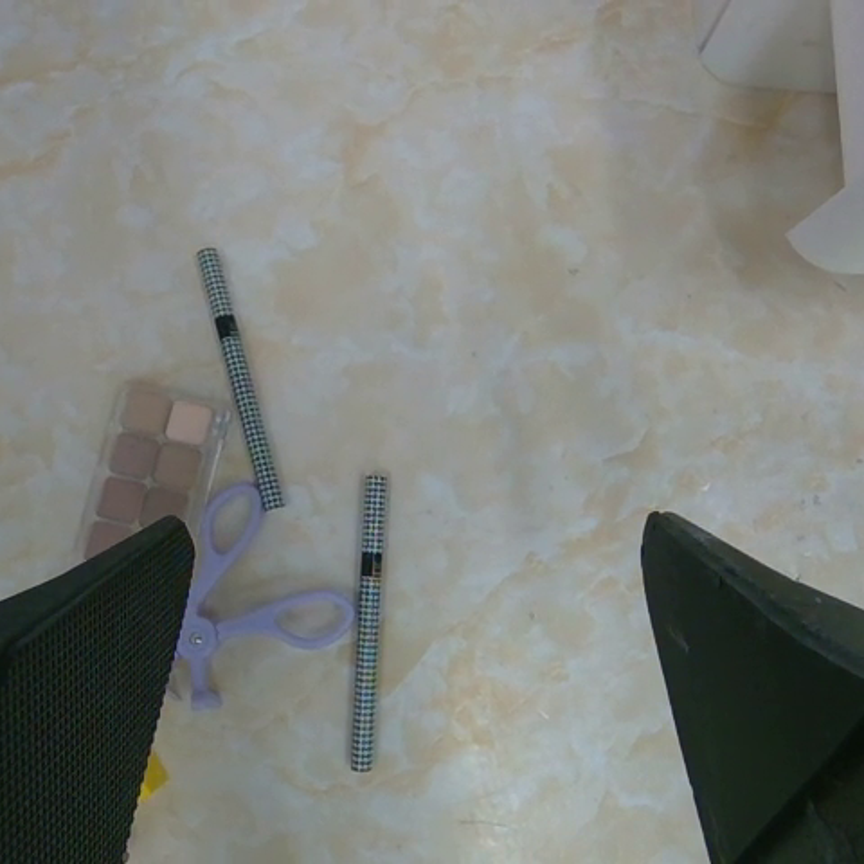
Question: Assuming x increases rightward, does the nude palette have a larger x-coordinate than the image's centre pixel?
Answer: No.

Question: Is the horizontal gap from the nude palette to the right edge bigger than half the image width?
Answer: Yes.

